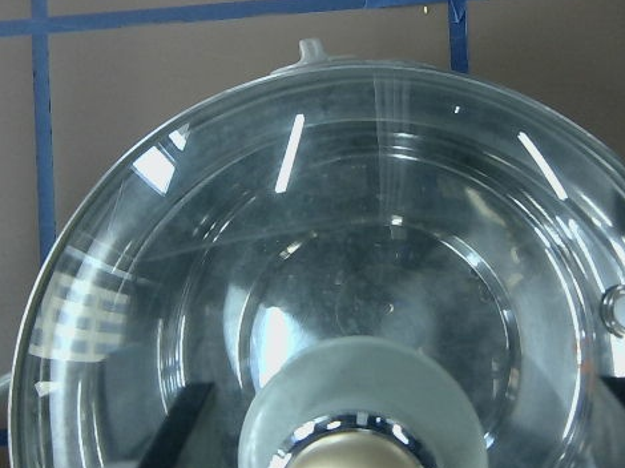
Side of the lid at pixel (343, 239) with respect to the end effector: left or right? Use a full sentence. In this image, the lid at pixel (343, 239) sits on the gripper's left.
